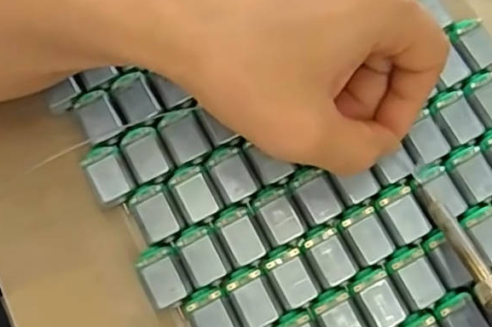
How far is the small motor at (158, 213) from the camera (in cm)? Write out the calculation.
Opposite edges: (141, 187), (167, 239)
True size ≈ 2.7 cm
Size in pixels = sqrt((167 - 141)^2 + (239 - 187)^2) = 58 px
Focal length ≈ 620 px
Depth = focal length * true size / size in pixels = 620 * 2.7 / 58 = 28.9 cm
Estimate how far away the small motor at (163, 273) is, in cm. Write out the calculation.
Opposite edges: (149, 247), (177, 304)
True size ≈ 2.9 cm
Size in pixels = sqrt((177 - 149)^2 + (304 - 247)^2) = 64 px
Depth = focal length * true size / size in pixels = 620 * 2.9 / 64 = 28.1 cm
